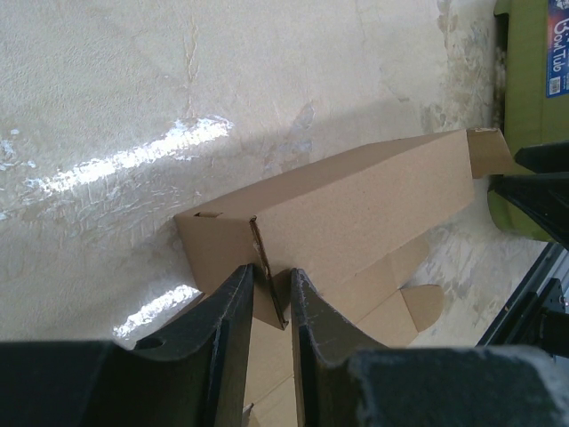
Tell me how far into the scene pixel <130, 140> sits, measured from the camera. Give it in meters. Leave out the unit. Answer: 0.194
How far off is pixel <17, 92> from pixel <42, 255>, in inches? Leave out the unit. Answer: 3.1
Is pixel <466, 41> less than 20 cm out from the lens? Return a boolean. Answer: false
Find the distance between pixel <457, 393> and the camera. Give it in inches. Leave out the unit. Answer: 1.2
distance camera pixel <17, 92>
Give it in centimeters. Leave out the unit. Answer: 16.4
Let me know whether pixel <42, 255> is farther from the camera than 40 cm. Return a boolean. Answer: false
